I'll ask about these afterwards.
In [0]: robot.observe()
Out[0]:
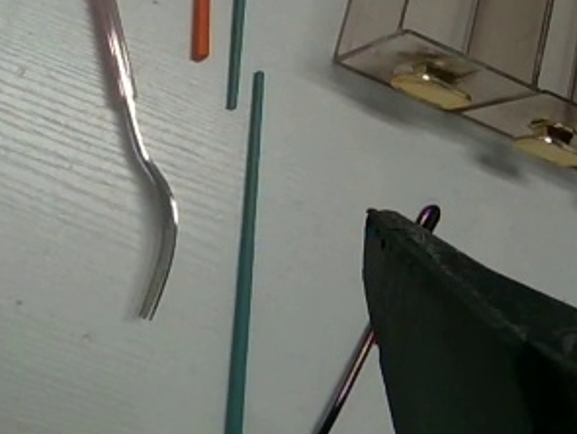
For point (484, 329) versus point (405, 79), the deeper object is point (405, 79).
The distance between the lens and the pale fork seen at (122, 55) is 35.2 cm.
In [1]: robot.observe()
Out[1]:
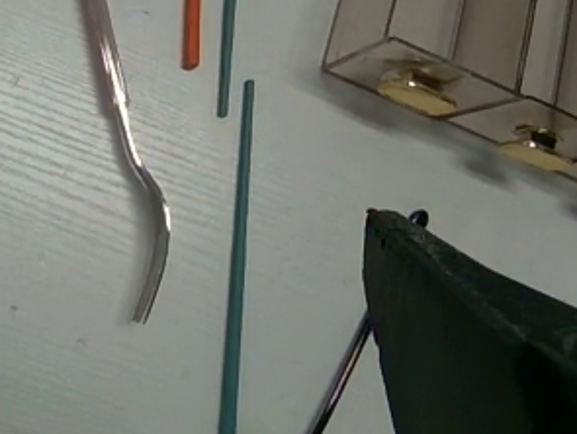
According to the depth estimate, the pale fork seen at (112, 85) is 35.8 cm from the camera.
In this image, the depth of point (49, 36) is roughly 34.6 cm.
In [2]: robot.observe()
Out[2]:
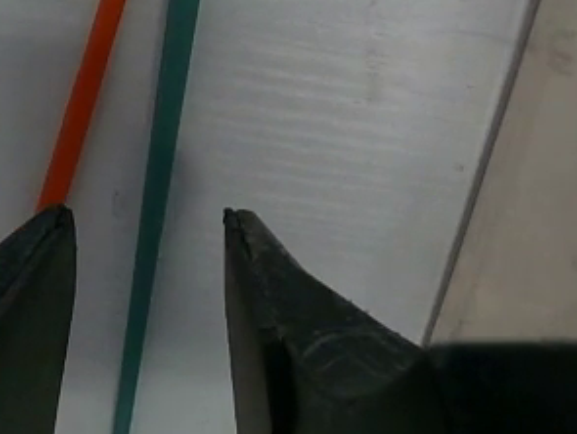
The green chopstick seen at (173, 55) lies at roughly 16.2 cm from the camera.
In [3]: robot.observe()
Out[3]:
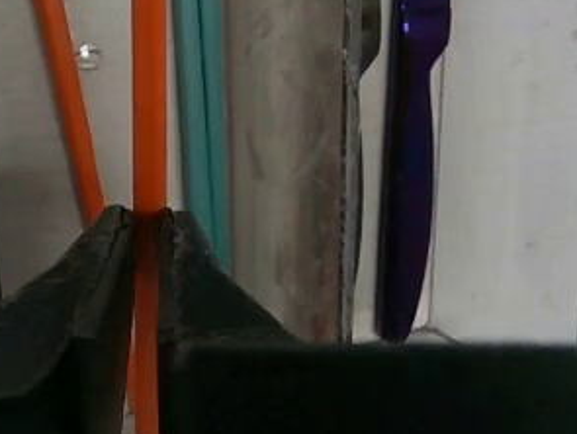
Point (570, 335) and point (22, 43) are 24.7 cm apart.
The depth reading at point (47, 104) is 19.0 cm.
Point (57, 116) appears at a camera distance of 19.2 cm.
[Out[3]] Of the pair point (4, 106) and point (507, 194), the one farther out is point (507, 194).
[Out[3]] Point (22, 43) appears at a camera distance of 18.2 cm.
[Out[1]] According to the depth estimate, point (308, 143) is 40.9 cm from the camera.
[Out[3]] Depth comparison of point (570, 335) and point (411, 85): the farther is point (570, 335).
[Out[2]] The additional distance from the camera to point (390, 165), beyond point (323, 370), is 10.9 cm.
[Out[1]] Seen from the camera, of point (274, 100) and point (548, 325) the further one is point (274, 100).
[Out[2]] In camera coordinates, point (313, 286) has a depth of 10.4 cm.
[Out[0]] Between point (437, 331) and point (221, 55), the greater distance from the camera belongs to point (221, 55).
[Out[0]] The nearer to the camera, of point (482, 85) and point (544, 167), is point (482, 85).
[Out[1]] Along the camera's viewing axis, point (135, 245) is 36.2 cm out.
